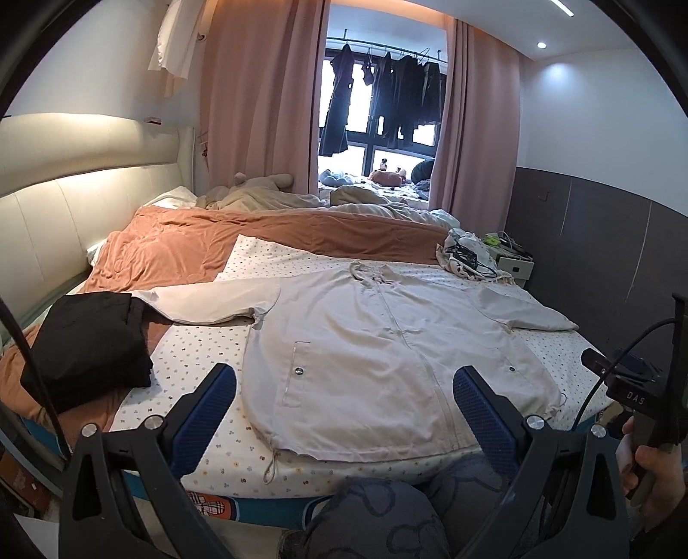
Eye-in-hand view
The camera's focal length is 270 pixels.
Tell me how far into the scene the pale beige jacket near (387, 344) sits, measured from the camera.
Roughly 520 mm.

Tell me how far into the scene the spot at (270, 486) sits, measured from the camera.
Roughly 258 mm.

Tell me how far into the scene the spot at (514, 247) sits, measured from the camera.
Roughly 1662 mm.

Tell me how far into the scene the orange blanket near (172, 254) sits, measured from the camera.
Roughly 754 mm.

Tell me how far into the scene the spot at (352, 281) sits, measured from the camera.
Roughly 828 mm.

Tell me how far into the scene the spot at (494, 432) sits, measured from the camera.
Roughly 73 mm.

